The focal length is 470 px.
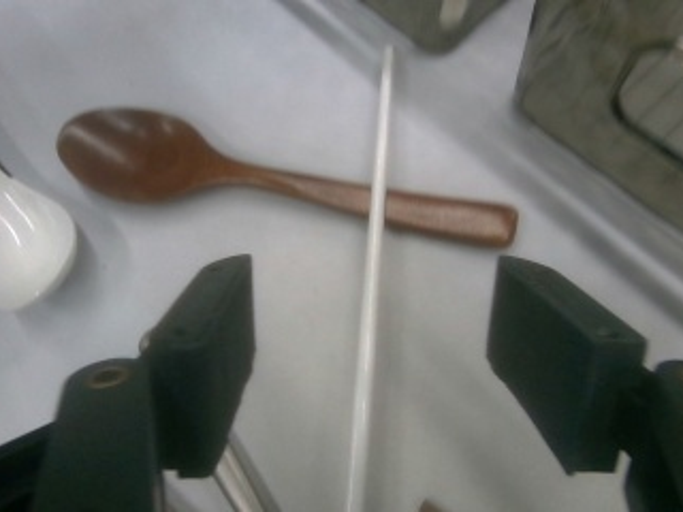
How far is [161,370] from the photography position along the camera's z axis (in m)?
0.066

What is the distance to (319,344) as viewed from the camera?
164mm

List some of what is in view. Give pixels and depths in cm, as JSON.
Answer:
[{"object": "white spoon", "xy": [16, 229], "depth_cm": 18.9}, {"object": "white chopstick", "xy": [372, 252], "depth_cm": 16.9}]

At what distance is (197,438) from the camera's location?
0.070m

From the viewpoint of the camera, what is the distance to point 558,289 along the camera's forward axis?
0.085 metres

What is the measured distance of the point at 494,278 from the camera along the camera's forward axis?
0.160 meters

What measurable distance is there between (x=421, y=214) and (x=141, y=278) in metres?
0.112

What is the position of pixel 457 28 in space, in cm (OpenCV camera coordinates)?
(4.5, -8.9, 18.1)

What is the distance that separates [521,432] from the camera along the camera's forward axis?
0.146 meters

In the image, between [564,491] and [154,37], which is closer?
[564,491]

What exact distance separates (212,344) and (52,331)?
151 mm

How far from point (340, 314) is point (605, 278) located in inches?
3.50

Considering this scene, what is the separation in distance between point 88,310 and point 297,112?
0.117 m

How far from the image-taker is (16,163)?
0.211 m

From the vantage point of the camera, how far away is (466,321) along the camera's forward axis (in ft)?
0.518

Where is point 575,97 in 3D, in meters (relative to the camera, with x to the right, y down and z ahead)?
(0.071, -0.049, 0.142)

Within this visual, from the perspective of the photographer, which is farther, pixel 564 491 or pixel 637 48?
pixel 564 491

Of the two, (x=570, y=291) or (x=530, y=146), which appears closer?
(x=570, y=291)
